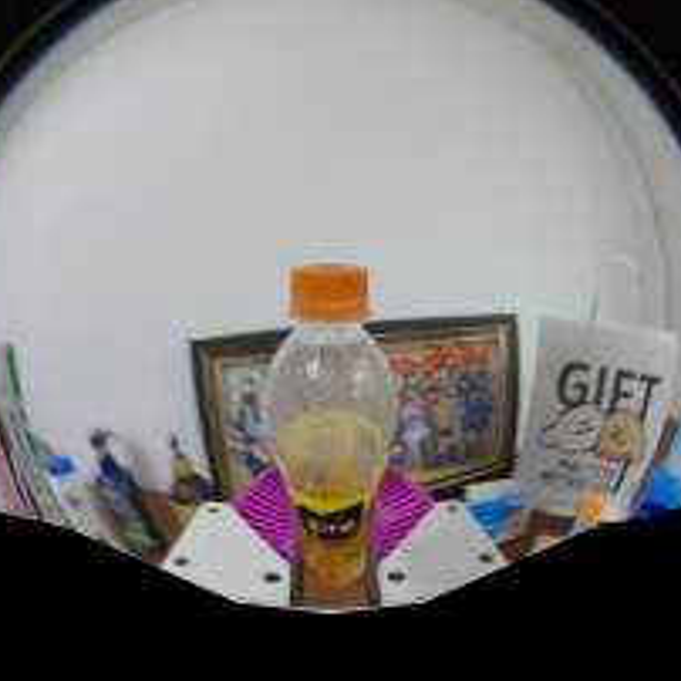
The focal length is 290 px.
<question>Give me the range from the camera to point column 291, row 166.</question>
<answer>48.7 centimeters from the camera.</answer>
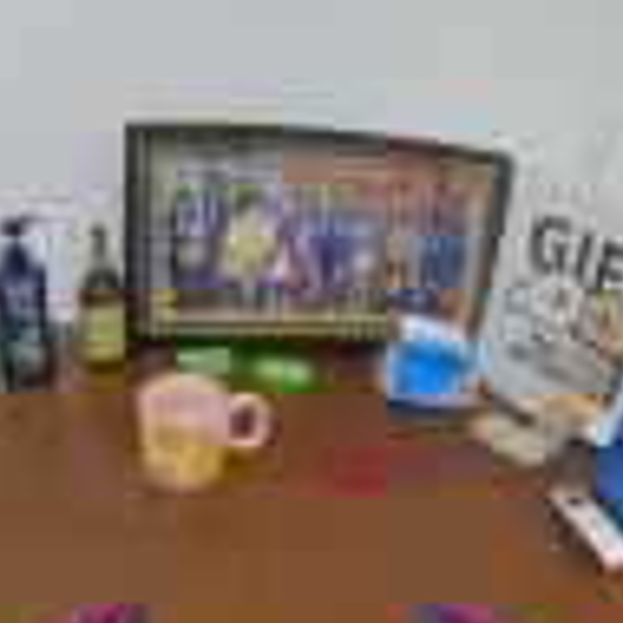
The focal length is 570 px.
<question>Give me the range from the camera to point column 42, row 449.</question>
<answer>63.3 centimeters from the camera.</answer>
